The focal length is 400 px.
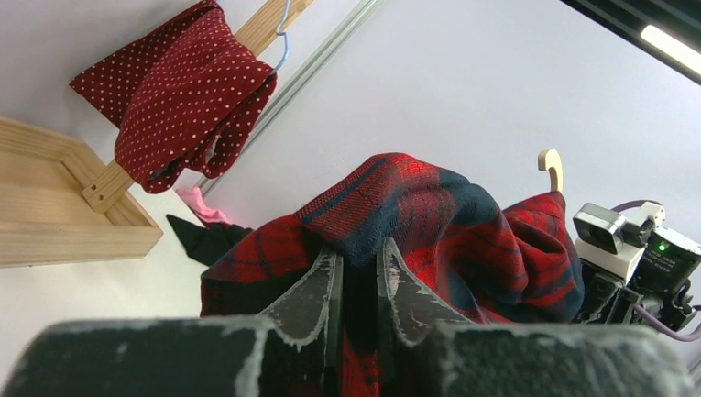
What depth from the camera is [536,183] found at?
81.5 cm

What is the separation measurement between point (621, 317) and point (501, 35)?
0.704m

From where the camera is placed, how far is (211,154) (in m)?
0.459

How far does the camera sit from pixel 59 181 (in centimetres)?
62.5

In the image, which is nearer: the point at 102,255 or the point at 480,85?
the point at 102,255

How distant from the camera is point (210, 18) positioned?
588mm

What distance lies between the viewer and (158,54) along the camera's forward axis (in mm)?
644

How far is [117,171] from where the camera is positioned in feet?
2.078

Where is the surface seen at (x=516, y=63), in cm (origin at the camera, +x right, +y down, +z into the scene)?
(36.7, -29.8, 85.4)

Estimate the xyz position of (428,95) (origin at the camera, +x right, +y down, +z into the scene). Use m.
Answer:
(0.180, -0.236, 0.901)

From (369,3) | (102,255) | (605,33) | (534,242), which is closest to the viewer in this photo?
(534,242)

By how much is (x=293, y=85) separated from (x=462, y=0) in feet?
1.464

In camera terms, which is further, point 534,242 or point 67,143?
point 67,143

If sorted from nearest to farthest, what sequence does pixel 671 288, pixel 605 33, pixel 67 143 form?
1. pixel 671 288
2. pixel 67 143
3. pixel 605 33

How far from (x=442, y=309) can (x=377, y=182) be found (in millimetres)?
62

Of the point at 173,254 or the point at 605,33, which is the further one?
the point at 605,33

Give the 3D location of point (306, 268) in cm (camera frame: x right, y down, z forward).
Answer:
(-1.4, 2.2, 12.7)

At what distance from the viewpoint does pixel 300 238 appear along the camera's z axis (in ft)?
0.420

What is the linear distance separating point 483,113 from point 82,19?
0.737 meters

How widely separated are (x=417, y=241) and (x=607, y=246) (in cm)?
31.2

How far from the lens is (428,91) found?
901 mm

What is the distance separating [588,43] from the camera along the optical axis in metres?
0.820

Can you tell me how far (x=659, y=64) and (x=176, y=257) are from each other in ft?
3.349
